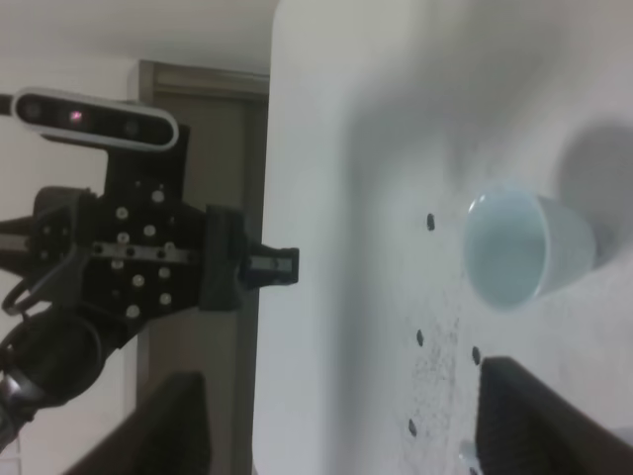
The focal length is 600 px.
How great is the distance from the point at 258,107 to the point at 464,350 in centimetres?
112.3

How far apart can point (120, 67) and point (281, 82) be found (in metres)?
0.588

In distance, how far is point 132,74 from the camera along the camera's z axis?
1176mm

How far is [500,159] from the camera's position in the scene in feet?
1.056

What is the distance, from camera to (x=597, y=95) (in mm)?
261

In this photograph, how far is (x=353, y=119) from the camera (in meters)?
0.504

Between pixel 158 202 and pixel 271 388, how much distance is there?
0.477 m

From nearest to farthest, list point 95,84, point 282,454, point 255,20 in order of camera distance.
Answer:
point 282,454 → point 255,20 → point 95,84

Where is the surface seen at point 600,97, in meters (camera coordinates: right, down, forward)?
(0.120, -0.060, 0.260)

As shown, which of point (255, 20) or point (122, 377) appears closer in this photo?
point (255, 20)

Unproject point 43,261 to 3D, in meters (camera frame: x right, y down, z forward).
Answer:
(-0.134, 0.011, 0.295)

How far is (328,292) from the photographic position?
55.6cm

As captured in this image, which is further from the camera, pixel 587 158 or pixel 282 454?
pixel 282 454

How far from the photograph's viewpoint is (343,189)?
0.524m

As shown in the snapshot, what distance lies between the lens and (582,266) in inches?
9.76

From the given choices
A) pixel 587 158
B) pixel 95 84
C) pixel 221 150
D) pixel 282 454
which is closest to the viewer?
pixel 587 158

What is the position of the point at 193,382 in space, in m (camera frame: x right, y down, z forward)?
(-0.023, 0.027, 0.113)

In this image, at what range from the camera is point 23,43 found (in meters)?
1.025

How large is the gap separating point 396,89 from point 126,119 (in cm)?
22.2

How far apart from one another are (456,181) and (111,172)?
195 millimetres

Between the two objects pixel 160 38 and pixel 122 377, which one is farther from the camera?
pixel 122 377

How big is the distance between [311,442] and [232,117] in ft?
3.054

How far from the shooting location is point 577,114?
272 mm
